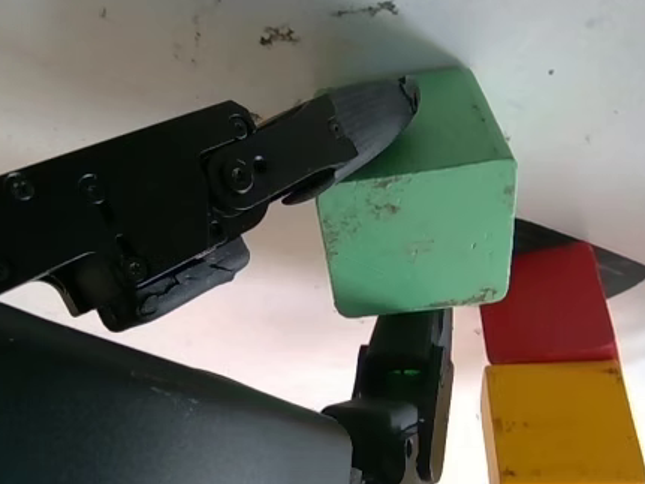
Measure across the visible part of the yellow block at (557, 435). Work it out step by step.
Actual span ≈ 5.0 cm
Endpoints: (486, 438), (635, 433)
Span in pixels = sqrt((635 - 486)^2 + (438 - 433)^2) = 149 px
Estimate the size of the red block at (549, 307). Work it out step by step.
Actual span ≈ 4.5 cm
Endpoints: (482, 319), (605, 299)
Span in pixels = sqrt((605 - 482)^2 + (319 - 299)^2) = 125 px
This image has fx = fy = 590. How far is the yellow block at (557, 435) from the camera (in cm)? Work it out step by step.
Distance = focal length * actual span / span in pixels = 590 * 5.0 / 149 = 19.8 cm
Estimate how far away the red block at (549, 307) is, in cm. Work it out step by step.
Distance = focal length * actual span / span in pixels = 590 * 4.5 / 125 = 21.2 cm
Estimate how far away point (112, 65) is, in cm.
17.1
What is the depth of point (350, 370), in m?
0.363
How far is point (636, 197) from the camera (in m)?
0.211
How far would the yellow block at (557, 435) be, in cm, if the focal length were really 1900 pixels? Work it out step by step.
Distance = focal length * actual span / span in pixels = 1900 * 5.0 / 149 = 63.8 cm
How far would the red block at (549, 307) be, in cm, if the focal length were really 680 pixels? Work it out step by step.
Distance = focal length * actual span / span in pixels = 680 * 4.5 / 125 = 24.5 cm
